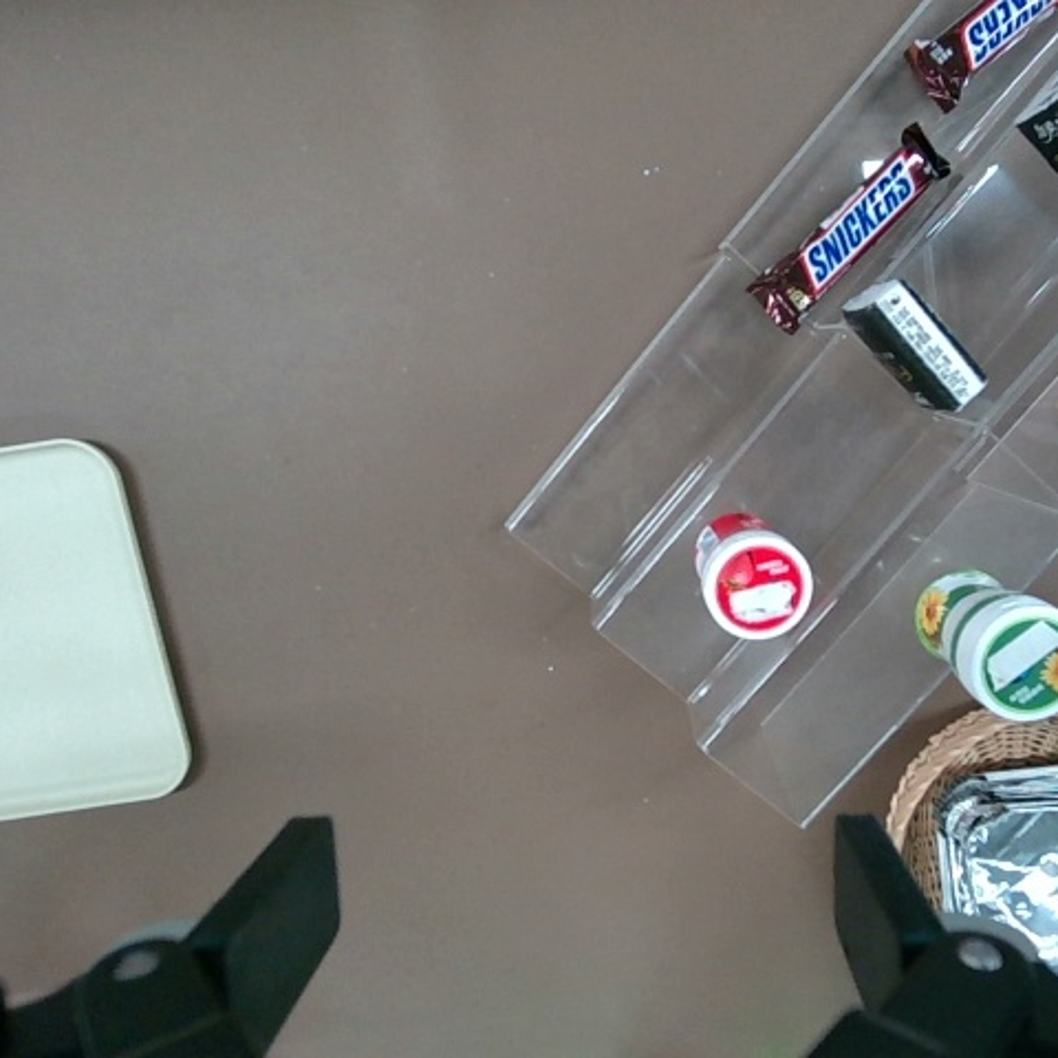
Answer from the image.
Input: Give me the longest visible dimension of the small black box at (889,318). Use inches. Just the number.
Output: 3
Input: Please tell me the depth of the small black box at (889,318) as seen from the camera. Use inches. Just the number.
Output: 17
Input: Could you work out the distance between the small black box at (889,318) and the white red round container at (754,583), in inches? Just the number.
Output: 6
